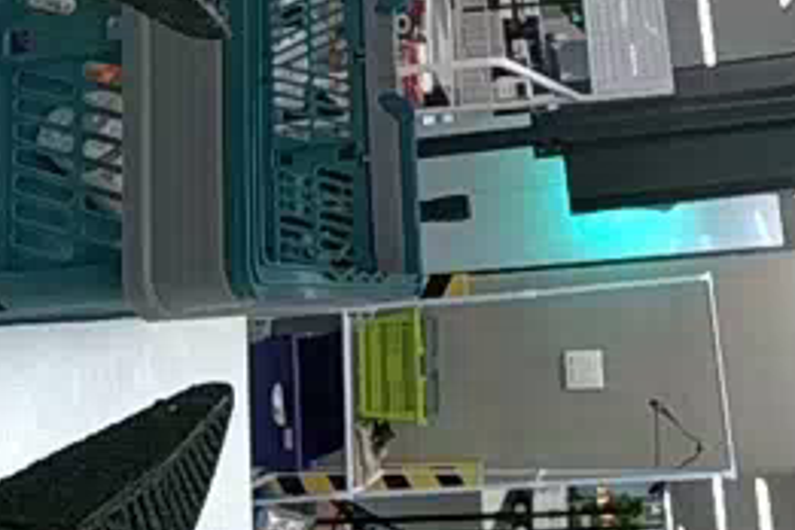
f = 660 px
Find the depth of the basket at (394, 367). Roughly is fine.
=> 2.0 m
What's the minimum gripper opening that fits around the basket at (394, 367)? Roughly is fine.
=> 0.2 m
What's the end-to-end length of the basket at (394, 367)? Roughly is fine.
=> 0.3 m
